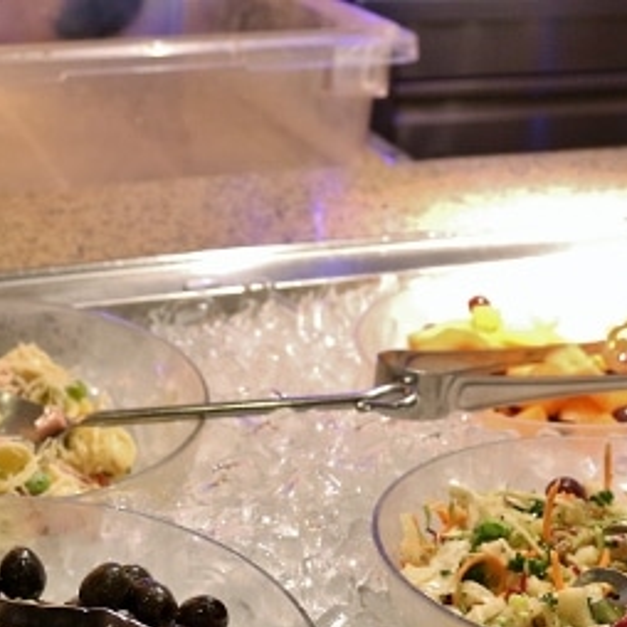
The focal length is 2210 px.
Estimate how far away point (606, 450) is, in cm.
120.4
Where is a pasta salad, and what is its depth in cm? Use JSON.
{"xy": [578, 620], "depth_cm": 102.5}
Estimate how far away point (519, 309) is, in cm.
144.5
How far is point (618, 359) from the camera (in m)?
1.353
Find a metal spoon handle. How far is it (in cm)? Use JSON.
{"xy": [260, 406], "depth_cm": 121.0}
